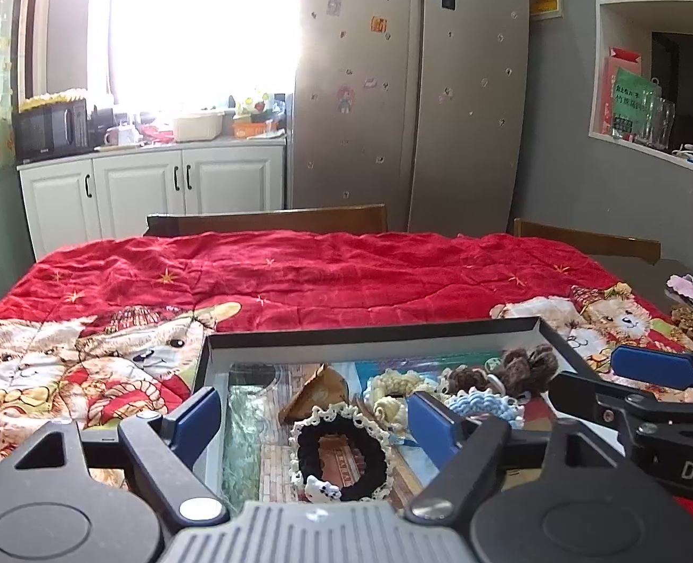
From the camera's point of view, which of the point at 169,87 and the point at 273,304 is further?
the point at 169,87

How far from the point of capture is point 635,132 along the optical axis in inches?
37.51

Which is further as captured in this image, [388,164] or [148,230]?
[388,164]

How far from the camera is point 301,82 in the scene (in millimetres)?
1212

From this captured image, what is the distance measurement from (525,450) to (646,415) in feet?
0.23

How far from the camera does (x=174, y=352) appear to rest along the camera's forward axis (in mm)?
332

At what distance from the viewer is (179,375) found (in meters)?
0.30

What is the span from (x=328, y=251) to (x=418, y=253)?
132 mm

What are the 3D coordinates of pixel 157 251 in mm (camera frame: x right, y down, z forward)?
(-257, -44, 497)

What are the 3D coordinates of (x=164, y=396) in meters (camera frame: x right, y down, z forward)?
(-0.145, 0.092, 0.286)

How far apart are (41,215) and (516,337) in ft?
6.77

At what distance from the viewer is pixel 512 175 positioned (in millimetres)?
1489

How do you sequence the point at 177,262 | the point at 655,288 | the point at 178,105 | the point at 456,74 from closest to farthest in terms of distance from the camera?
the point at 177,262 → the point at 655,288 → the point at 456,74 → the point at 178,105

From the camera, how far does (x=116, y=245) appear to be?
1.695ft

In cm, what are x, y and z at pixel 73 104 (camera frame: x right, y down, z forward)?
(-120.9, -82.3, 134.7)

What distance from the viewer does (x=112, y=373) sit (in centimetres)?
29.6

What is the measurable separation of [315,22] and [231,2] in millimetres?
955

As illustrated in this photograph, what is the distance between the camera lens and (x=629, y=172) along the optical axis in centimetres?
98.3

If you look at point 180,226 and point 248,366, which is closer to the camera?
point 248,366

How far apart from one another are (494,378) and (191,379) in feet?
0.81

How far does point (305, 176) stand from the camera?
1.37 metres

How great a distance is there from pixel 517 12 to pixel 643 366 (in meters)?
1.59

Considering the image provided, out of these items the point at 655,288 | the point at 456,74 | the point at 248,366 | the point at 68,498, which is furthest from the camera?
the point at 456,74
